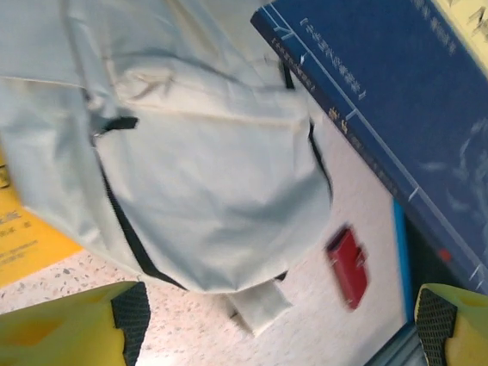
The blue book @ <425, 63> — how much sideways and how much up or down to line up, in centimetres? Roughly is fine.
The move is 7 cm to the right and 5 cm up.
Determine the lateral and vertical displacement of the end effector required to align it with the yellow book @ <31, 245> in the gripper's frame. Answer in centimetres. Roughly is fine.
The sideways and vertical offset from the gripper's axis to the yellow book @ <31, 245> is 16 cm to the left and 6 cm down.
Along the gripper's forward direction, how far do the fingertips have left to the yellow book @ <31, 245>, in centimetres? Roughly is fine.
Something like 10 cm.
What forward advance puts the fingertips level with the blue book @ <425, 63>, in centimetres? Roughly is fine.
11 cm ahead.
